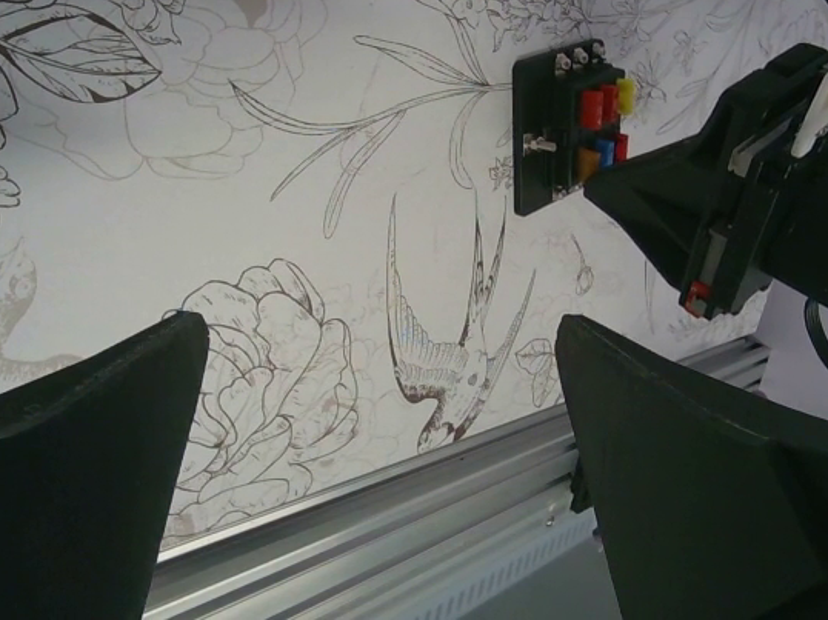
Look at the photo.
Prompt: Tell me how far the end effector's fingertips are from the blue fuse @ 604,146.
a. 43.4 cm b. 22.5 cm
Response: b. 22.5 cm

